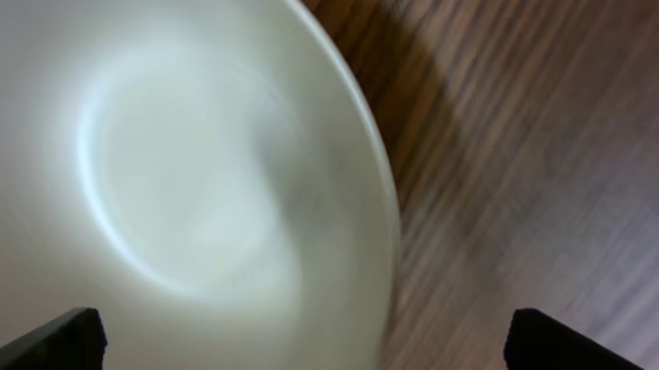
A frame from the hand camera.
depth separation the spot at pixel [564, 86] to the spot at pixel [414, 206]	2.3 cm
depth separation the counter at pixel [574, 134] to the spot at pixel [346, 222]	2.5 cm
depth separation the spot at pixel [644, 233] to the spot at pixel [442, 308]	2.4 cm
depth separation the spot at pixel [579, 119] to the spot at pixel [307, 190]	2.8 cm
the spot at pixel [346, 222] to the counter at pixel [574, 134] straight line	8.5 cm
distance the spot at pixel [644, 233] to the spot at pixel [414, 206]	7.6 cm
